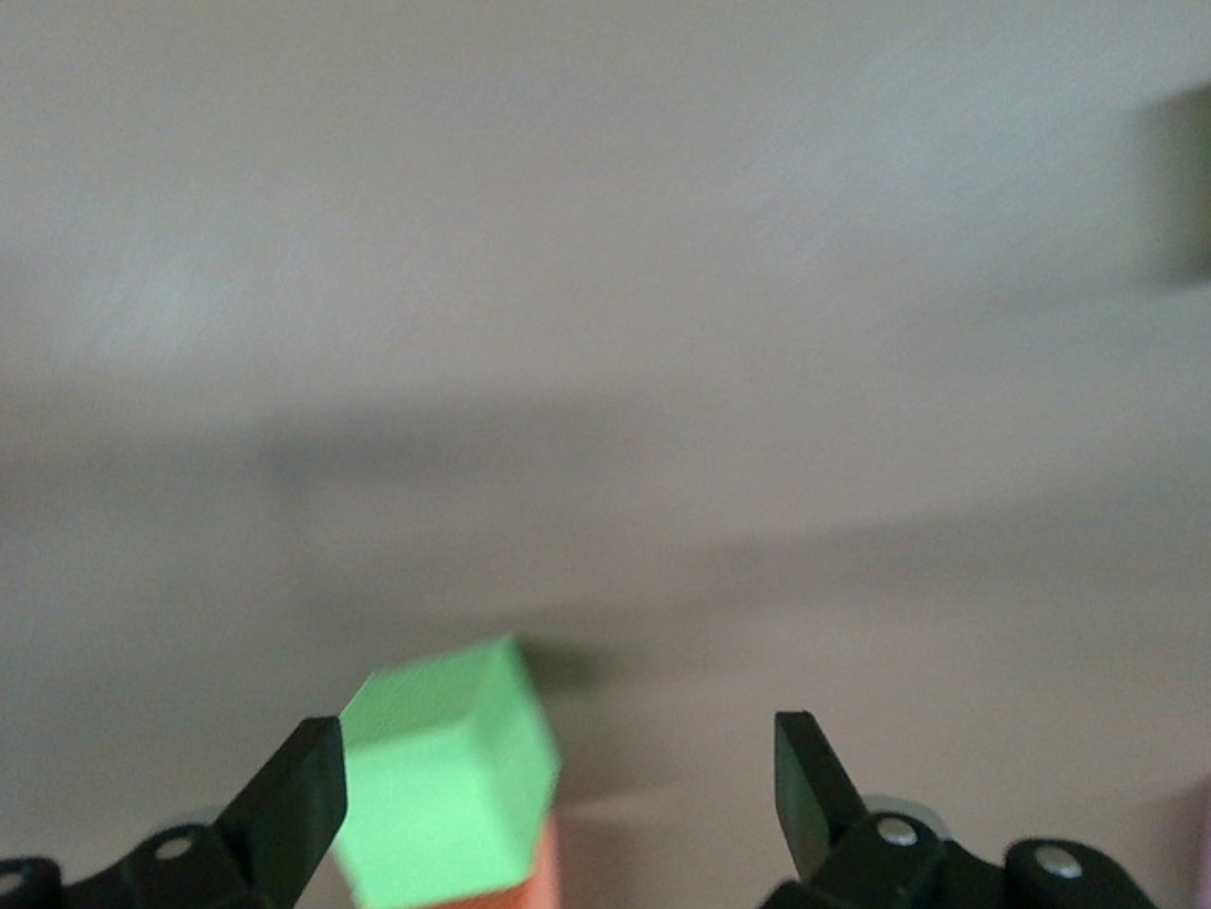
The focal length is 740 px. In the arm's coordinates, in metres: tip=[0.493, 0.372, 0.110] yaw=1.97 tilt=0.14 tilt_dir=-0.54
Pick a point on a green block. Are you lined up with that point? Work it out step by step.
Green block: at (449, 773)
Where the gripper would land: (610, 561)
Offset right in the picture ≈ -0.042 m
Offset up in the picture ≈ -0.044 m
Picture right, in the arm's axes = (cos(yaw), sin(yaw)) = (cos(1.97), sin(1.97)) = (-0.389, 0.921)
Picture up, in the arm's axes = (-sin(yaw), cos(yaw)) = (-0.921, -0.389)
Move = offset right × picture right + offset up × picture up = -0.042 × (-0.389, 0.921) + (-0.044) × (-0.921, -0.389) = (0.057, -0.022) m
Goal = tip + move = (0.493, 0.372) + (0.057, -0.022) = (0.550, 0.350) m
Length of the move = √(0.057² + (-0.022)²) = 0.061 m
Lined up (within 0.02 m)? 0.061 ≥ 0.02, so no
